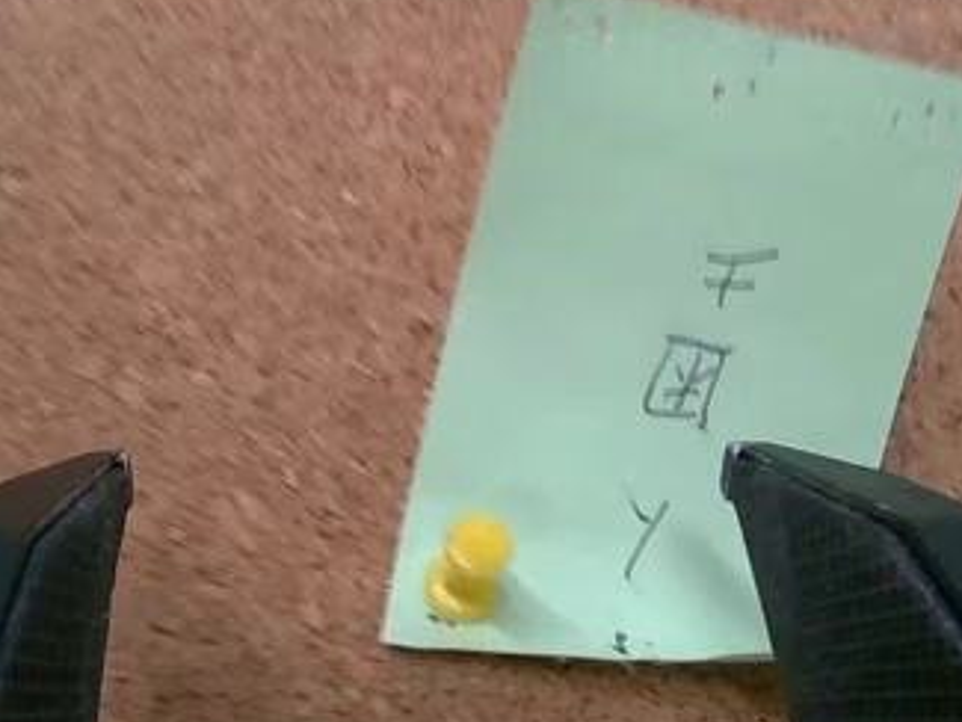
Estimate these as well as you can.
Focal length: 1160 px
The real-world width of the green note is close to 0.051 metres.
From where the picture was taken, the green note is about 0.122 metres away.
